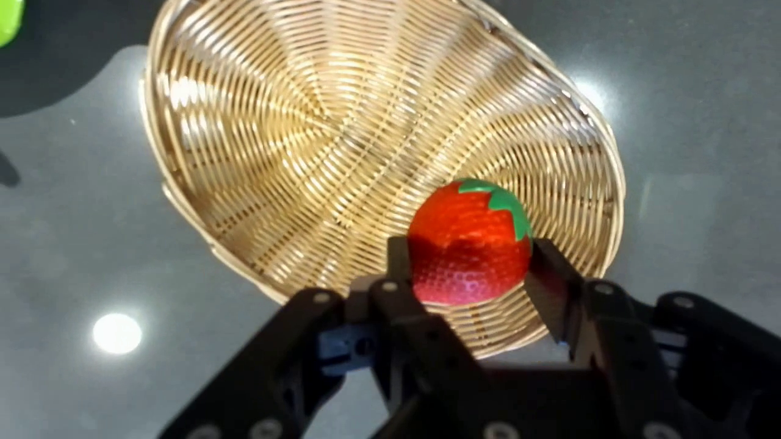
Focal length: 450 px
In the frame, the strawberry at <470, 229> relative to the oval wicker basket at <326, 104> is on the right.
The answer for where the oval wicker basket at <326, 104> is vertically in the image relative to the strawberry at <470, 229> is up.
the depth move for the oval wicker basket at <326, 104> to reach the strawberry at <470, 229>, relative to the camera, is closer
